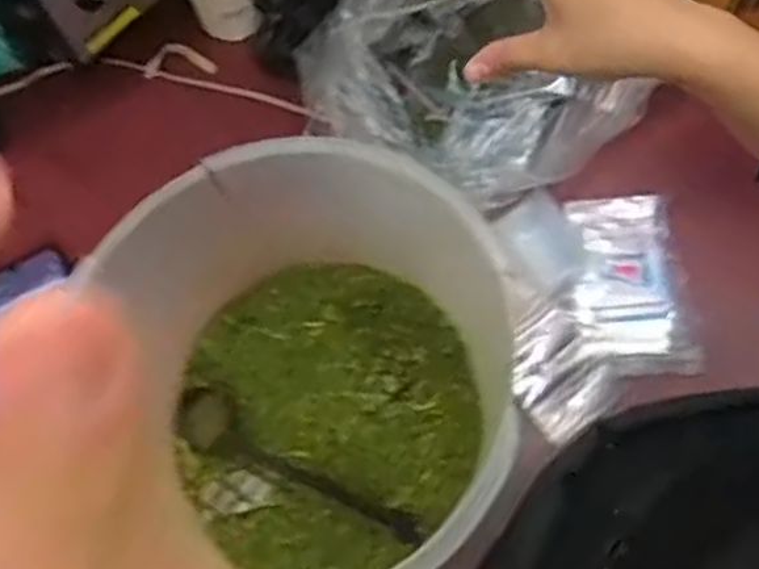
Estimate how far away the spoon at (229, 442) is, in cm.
54.1
